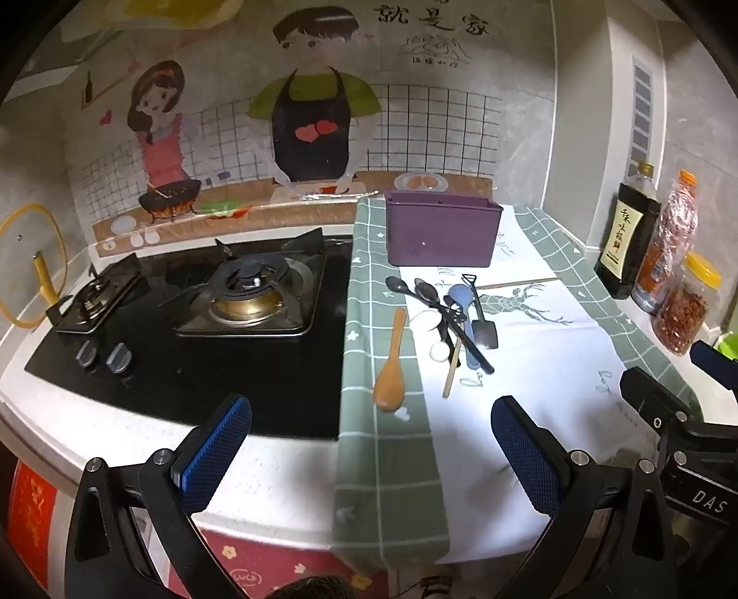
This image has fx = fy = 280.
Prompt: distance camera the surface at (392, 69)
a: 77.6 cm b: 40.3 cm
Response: b

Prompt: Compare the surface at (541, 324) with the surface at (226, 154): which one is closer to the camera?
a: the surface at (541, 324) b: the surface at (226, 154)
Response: a

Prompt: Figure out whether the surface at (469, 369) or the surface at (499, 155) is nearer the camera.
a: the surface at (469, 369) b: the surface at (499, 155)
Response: a

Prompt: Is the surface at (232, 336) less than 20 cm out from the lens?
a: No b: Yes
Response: a

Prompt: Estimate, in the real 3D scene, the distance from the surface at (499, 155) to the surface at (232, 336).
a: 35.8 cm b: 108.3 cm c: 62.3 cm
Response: c

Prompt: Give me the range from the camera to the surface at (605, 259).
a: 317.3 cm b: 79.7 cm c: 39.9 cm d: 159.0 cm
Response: c

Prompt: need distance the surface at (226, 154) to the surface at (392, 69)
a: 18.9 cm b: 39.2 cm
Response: b

